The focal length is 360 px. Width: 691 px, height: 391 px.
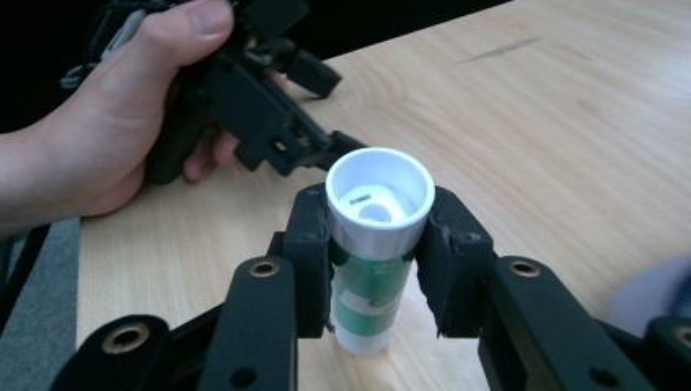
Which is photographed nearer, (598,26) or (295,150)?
(295,150)

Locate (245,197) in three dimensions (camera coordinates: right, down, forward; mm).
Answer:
(-64, 2, 227)

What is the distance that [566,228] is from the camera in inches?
7.56

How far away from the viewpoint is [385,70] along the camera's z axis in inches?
12.13

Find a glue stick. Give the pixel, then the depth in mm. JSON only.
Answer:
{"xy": [378, 202], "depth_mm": 96}

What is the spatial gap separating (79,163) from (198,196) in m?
0.068

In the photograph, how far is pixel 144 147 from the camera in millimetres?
189

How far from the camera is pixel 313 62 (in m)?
0.265

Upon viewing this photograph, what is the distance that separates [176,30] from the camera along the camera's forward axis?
151 mm

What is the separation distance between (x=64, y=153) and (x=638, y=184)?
315 millimetres

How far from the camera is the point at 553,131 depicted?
24.2 cm

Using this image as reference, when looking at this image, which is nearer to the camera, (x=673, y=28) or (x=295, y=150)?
(x=295, y=150)

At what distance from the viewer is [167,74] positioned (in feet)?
0.534

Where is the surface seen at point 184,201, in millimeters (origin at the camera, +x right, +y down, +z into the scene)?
(-104, 4, 230)

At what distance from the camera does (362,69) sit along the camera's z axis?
312mm

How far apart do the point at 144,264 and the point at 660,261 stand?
274mm

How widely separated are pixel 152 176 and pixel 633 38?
0.408 m

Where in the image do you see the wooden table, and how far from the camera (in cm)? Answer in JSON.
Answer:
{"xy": [571, 123], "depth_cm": 24.6}
